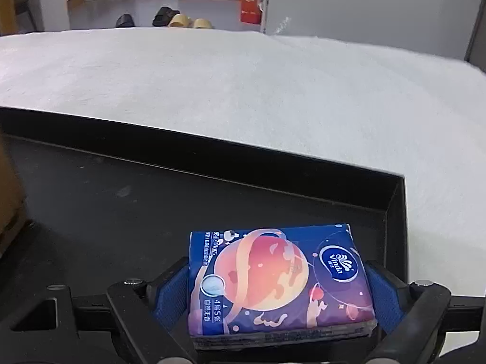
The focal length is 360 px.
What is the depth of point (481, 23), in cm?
124.7
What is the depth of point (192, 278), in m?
0.121
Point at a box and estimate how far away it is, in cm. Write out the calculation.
Position in the image: (263, 287)
Opposite edges: (189, 291), (367, 281)
Apparent size = sqrt((367 - 189)^2 + (291 - 281)^2) = 178 px
Actual size ≈ 6.3 cm
Distance from the camera = focal length * actual size / apparent size = 360 * 6.3 / 178 = 12.7 cm
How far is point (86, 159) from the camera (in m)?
0.257
